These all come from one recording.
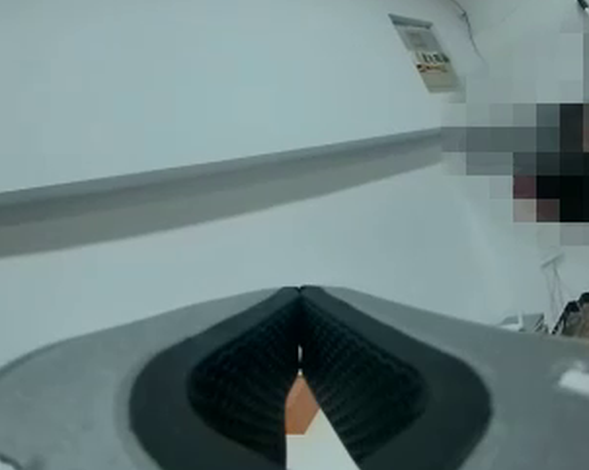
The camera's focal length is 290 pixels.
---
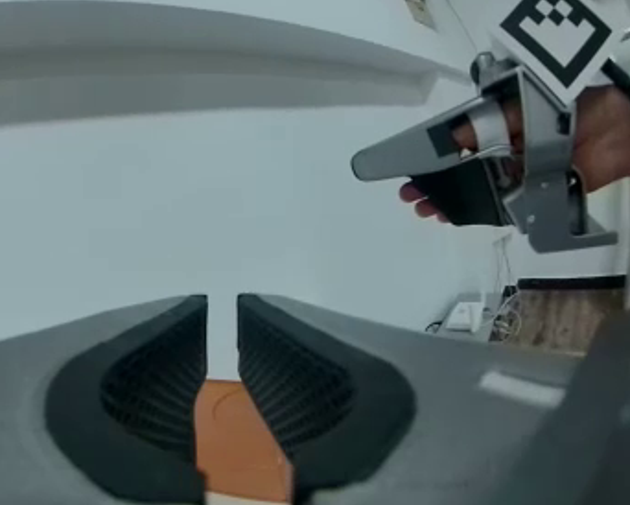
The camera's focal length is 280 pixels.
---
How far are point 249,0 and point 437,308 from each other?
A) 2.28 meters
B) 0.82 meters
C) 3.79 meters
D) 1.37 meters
D)
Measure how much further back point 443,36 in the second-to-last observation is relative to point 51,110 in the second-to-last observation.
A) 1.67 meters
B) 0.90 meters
B)
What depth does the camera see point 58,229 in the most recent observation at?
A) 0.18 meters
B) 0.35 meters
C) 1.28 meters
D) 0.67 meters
B)
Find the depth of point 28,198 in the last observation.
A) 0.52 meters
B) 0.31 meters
B)
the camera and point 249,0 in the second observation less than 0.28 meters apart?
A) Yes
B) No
B)
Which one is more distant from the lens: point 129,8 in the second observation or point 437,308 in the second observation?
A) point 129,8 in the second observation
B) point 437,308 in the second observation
B)
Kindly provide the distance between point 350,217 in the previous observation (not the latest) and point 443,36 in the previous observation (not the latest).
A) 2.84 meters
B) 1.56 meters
B)
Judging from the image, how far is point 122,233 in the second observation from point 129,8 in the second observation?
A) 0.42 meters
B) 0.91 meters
A)
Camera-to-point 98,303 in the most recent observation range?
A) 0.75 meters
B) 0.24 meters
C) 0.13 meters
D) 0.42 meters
D)
